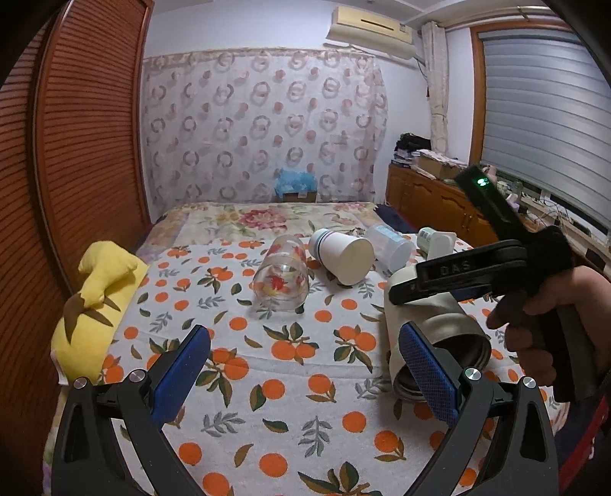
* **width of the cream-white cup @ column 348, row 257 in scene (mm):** 59
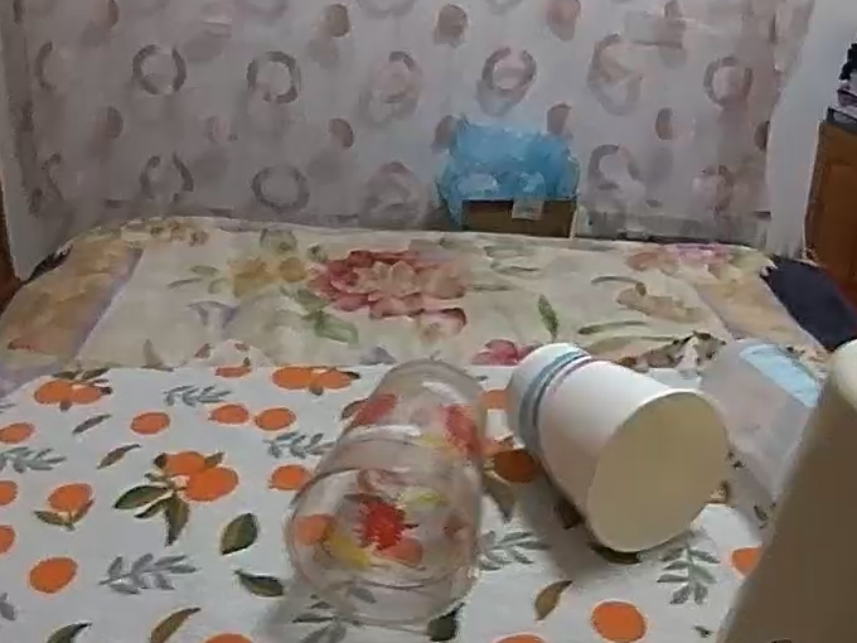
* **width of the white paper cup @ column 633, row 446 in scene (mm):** 60
